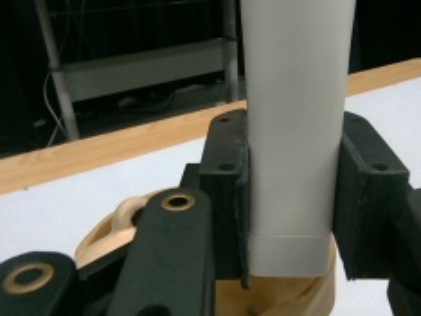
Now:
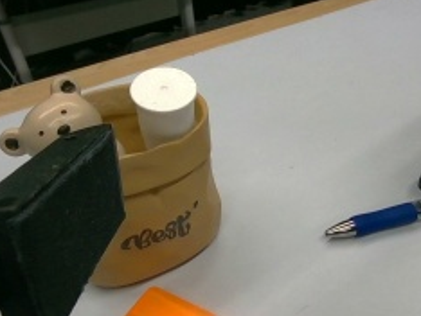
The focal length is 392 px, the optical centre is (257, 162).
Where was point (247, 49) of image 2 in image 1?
hidden
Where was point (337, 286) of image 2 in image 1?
out of view
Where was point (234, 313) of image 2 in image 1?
out of view
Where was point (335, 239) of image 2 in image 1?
out of view
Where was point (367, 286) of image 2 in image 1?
out of view
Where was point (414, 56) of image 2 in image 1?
out of view
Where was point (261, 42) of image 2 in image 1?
hidden
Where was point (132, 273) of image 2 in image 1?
out of view
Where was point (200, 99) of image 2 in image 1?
hidden
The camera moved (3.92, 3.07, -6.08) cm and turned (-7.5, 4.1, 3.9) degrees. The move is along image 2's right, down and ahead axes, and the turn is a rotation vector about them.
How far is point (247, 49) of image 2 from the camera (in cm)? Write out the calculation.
Same point in image 1: hidden, so can't triangulate
Estimated depth ≈ 44.0 cm
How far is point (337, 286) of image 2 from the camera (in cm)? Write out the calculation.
Same point in image 1: out of view, so can't triangulate
Estimated depth ≈ 19.7 cm
